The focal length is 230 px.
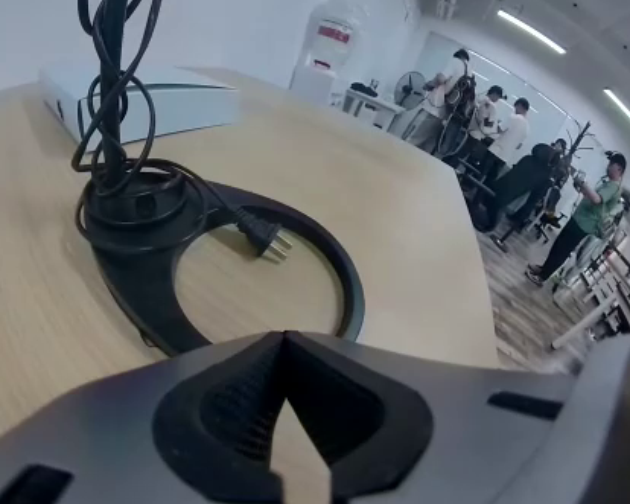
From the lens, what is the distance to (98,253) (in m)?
0.099

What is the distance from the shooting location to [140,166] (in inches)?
4.28

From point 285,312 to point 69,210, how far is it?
7.32 inches

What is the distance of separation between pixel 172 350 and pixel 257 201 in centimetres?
12.9

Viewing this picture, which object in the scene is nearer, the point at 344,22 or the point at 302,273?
the point at 302,273

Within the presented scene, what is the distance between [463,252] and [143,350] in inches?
14.32

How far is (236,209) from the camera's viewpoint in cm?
16.2

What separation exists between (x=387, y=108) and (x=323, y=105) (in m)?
1.540

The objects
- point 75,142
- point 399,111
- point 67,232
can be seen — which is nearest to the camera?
point 67,232

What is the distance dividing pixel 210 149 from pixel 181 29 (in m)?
0.757

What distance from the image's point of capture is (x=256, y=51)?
0.838 m

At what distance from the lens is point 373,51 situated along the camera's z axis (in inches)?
79.13

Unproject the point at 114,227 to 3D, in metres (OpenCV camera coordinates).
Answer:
(-0.122, -0.011, 0.108)

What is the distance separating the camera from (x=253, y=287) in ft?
0.497

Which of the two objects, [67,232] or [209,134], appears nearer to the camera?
[67,232]

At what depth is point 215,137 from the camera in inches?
10.68

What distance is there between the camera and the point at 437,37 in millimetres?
3054

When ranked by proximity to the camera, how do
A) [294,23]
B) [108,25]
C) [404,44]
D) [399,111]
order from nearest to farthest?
1. [108,25]
2. [294,23]
3. [399,111]
4. [404,44]

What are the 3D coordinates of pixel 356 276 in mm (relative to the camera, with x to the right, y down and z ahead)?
(32, 19, 179)

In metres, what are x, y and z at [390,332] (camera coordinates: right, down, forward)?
(0.056, 0.060, 0.170)

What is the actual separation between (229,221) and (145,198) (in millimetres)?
67

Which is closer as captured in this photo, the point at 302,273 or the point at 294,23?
the point at 302,273

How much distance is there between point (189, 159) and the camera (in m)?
0.217
